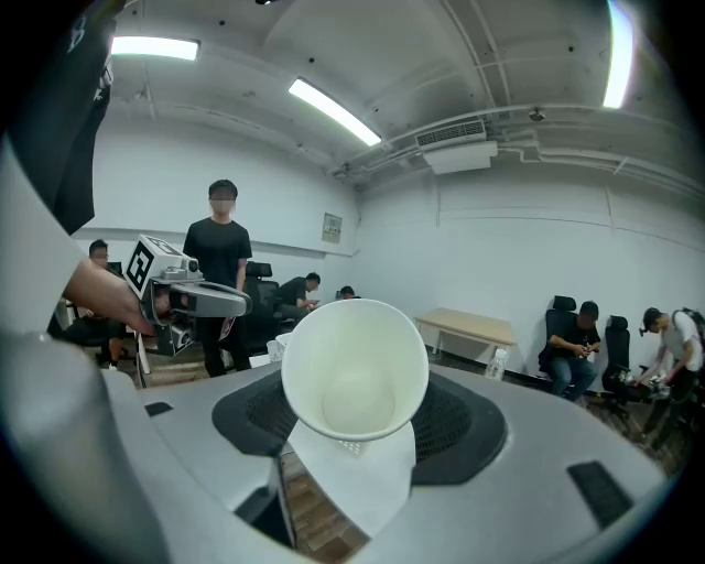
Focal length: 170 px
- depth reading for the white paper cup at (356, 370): 0.09m
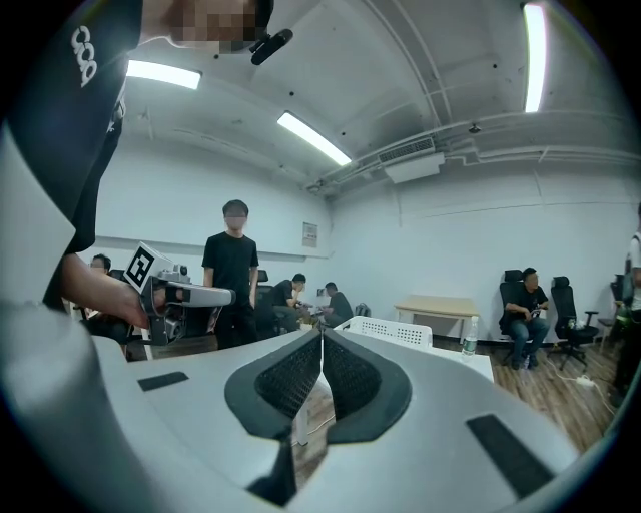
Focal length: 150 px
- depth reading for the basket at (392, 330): 0.64m
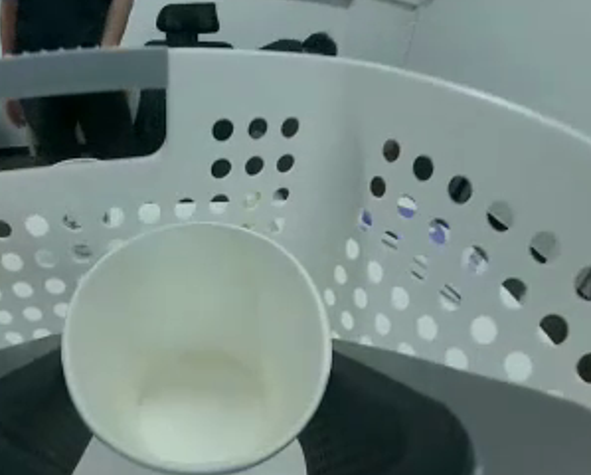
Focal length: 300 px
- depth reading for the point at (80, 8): 0.56m
